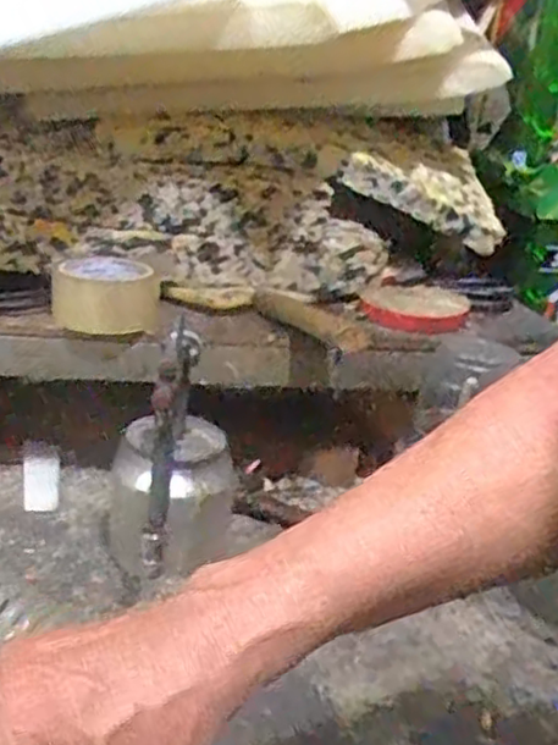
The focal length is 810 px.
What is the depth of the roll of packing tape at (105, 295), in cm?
77.6
